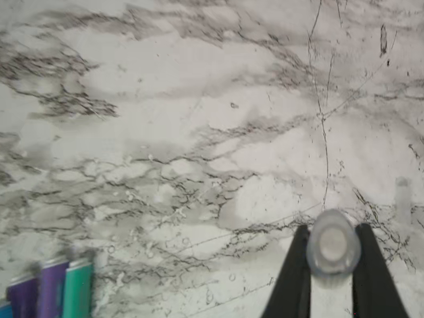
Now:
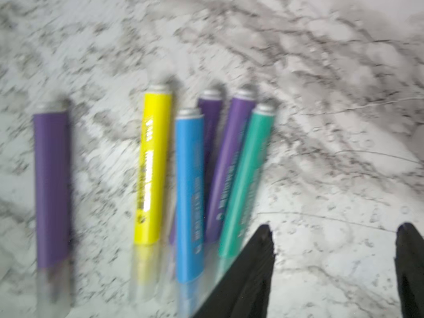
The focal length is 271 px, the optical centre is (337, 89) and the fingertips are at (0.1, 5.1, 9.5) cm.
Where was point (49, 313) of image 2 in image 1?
out of view
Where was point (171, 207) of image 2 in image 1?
out of view
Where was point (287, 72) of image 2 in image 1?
[97, 222]
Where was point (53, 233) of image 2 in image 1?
out of view
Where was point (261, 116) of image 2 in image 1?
[75, 271]
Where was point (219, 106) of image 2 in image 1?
[34, 284]
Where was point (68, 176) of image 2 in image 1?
out of view
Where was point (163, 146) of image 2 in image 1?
out of view
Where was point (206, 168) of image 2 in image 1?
out of view
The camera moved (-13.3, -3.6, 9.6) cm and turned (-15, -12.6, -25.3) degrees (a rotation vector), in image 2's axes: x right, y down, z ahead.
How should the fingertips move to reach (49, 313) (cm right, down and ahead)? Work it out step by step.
Same point in image 1: out of view, so can't triangulate
Depth ≈ 17.6 cm
Right of the camera ≈ -18.7 cm
Down from the camera ≈ 13.7 cm
Offset = (right, down, depth) - fingertips = (-18.7, 13.7, 17.6) - (0.1, 5.1, 9.5) = (-18.8, 8.6, 8.1) cm
Would the fingertips close on that exact spot? no
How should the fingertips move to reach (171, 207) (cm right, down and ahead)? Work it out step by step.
Same point in image 1: out of view, so can't triangulate
Depth ≈ 19.0 cm
Right of the camera ≈ -11.6 cm
Down from the camera ≈ 7.8 cm
Offset = (right, down, depth) - fingertips = (-11.6, 7.8, 19.0) - (0.1, 5.1, 9.5) = (-11.7, 2.7, 9.5) cm
Would the fingertips close on that exact spot? no
